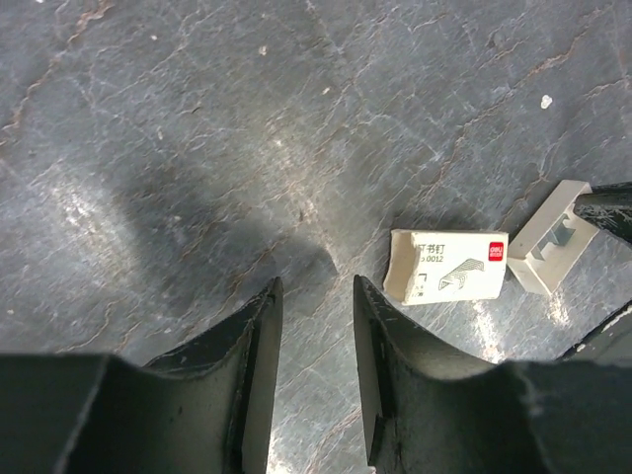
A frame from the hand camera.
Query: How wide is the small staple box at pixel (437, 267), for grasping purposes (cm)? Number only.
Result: 3.0
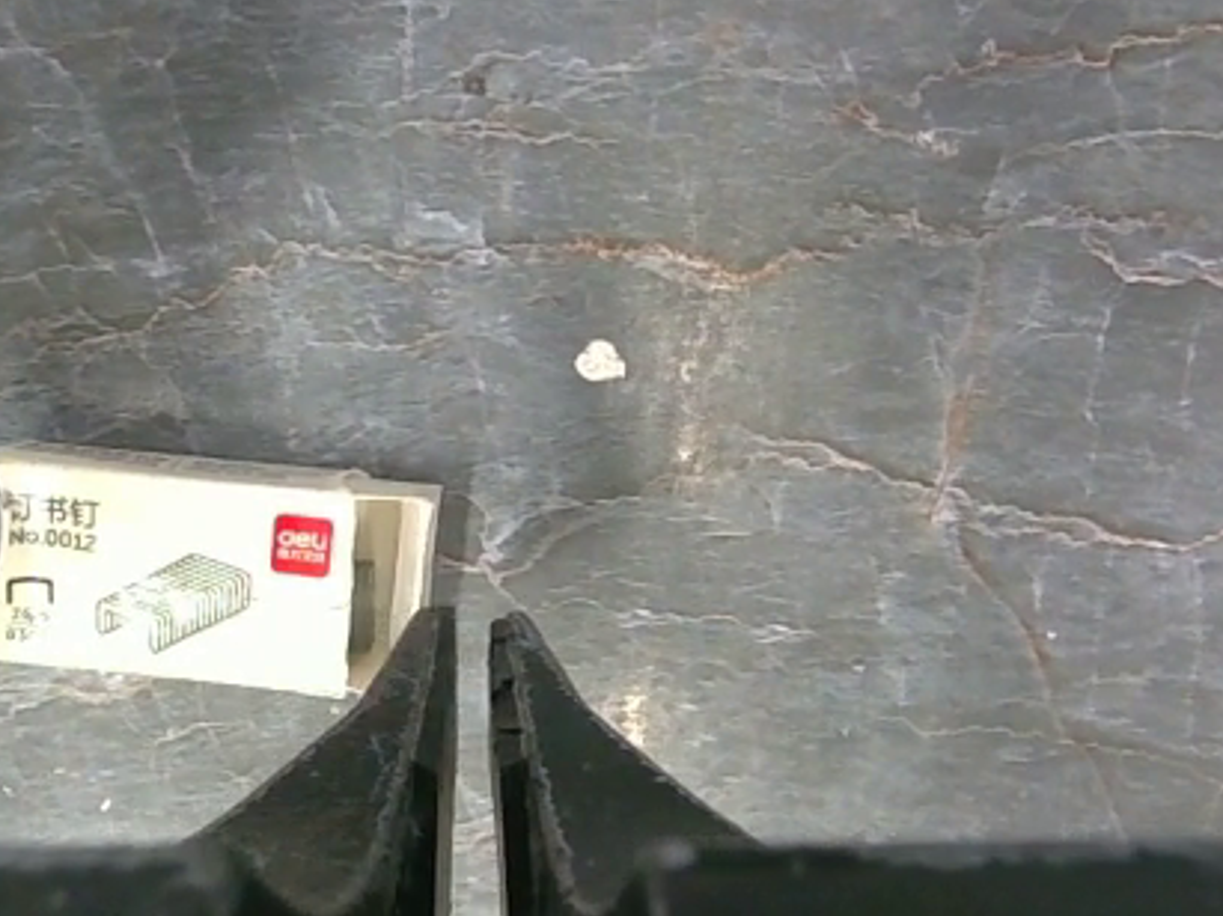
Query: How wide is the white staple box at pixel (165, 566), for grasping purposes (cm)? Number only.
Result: 3.2
